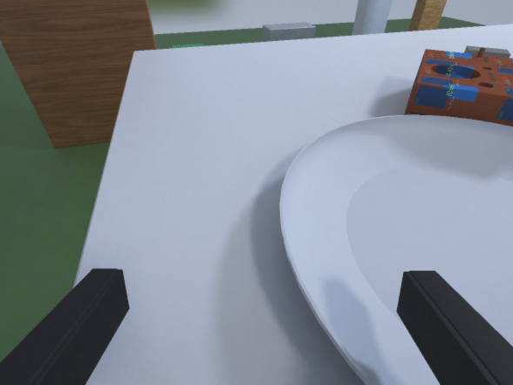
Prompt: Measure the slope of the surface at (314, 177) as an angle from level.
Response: 25 degrees.

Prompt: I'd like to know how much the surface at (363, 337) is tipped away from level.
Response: 21 degrees.

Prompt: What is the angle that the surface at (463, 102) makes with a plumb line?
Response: 0 degrees.

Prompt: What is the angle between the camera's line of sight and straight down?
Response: 49 degrees.

